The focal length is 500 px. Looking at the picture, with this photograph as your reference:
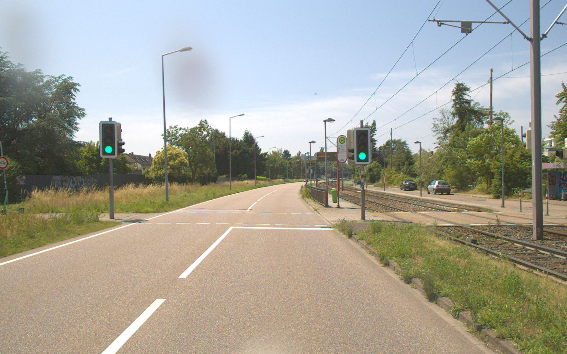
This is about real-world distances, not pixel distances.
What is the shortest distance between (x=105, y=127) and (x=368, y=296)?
50.6 feet

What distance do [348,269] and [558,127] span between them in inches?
1186

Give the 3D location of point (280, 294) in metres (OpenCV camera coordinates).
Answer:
(-0.03, 1.51, 6.81)

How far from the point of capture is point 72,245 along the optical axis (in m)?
11.7

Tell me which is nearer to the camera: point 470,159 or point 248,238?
point 248,238

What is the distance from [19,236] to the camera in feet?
42.7

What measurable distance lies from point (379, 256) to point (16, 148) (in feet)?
124

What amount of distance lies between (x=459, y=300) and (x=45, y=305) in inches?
195

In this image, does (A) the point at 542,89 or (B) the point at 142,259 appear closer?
(B) the point at 142,259

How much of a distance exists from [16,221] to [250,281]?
27.5 feet

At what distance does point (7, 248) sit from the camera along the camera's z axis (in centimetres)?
1076

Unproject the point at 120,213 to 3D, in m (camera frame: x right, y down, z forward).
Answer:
(-7.29, 1.58, 22.63)

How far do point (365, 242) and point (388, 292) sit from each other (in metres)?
5.11

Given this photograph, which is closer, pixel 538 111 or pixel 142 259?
pixel 142 259

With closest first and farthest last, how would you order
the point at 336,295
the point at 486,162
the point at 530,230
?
the point at 336,295
the point at 530,230
the point at 486,162

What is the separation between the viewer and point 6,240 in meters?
11.5

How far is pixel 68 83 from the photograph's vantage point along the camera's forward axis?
4272 centimetres

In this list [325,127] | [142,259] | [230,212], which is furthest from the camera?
[325,127]

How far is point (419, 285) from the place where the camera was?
740cm

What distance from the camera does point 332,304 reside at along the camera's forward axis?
6309 mm

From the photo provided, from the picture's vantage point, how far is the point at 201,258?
32.4ft

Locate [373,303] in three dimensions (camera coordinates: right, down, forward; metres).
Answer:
(1.11, 1.49, 6.24)

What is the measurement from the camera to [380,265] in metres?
9.09
